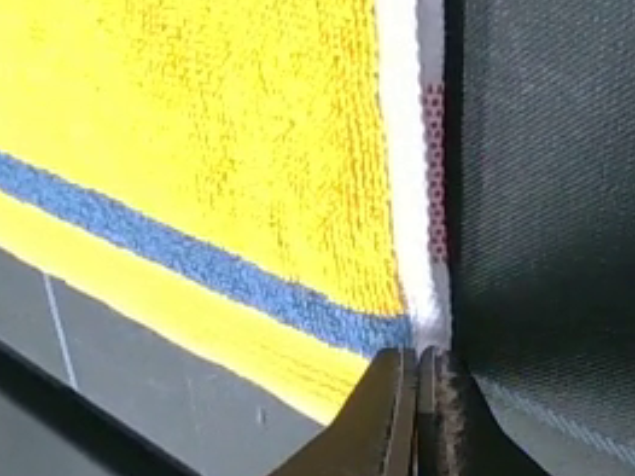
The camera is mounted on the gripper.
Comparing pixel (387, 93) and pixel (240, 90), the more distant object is pixel (240, 90).
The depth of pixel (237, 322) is 183 mm.
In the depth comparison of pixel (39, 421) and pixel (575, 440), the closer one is pixel (575, 440).
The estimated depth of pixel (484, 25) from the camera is 120 mm.
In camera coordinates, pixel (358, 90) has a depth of 133 mm.
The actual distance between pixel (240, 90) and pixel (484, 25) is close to 45 mm.
